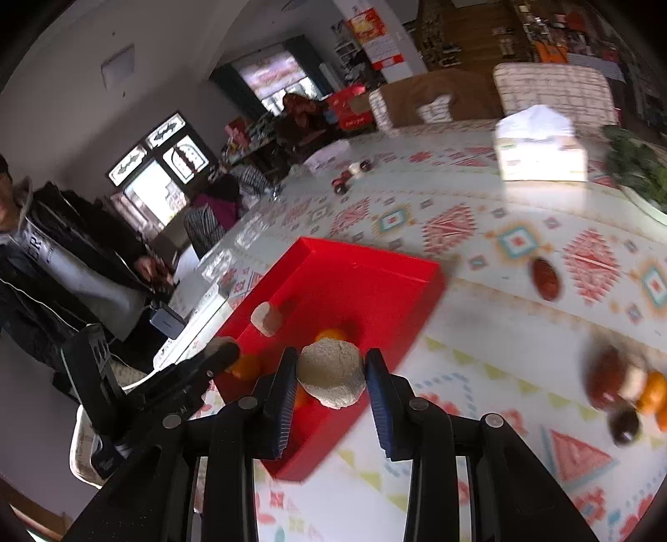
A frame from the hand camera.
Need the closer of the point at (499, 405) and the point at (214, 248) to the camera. The point at (499, 405) is nearer.
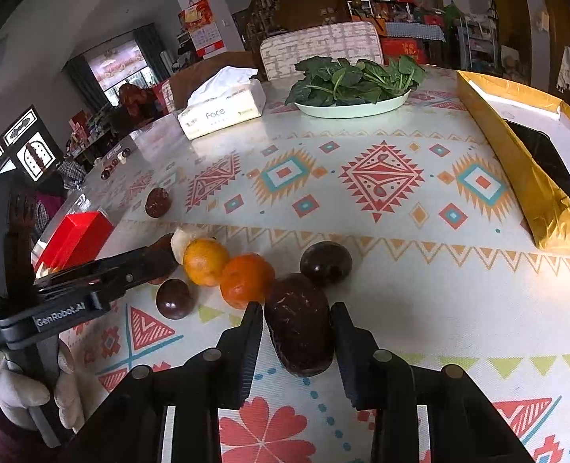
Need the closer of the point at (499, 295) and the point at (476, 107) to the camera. The point at (499, 295) is nearer.
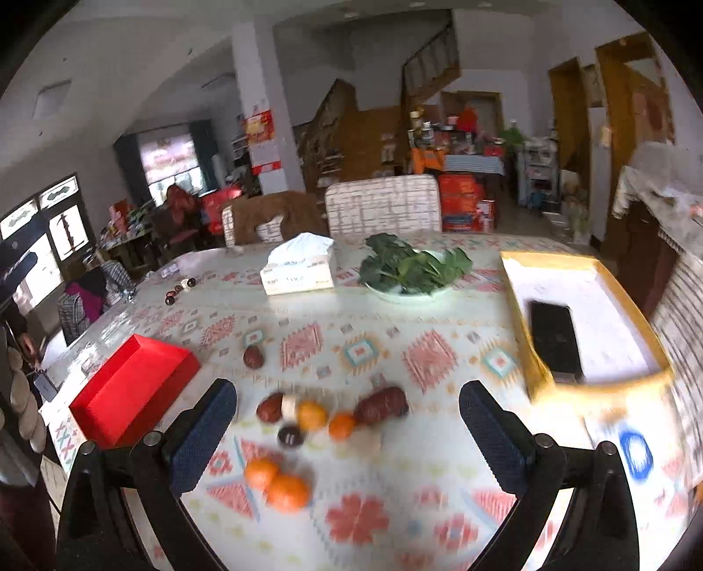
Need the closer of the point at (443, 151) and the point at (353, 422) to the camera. The point at (353, 422) is nearer.
